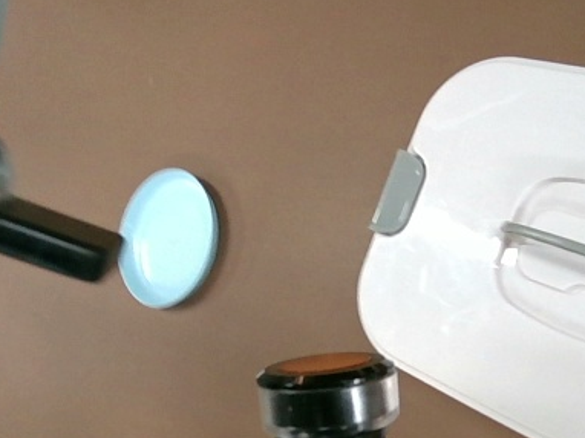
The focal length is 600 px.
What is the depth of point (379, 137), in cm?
64.1
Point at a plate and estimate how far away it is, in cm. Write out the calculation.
Pixel: (169, 225)
Endpoints: (165, 307), (172, 169)
Size in the image = sqrt((172 - 165)^2 + (307 - 169)^2) = 138 px
True size: about 18.4 cm
Depth = focal length * true size / size in the image = 600 * 18.4 / 138 = 80.0 cm
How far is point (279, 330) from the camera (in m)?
0.681
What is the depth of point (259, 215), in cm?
71.7
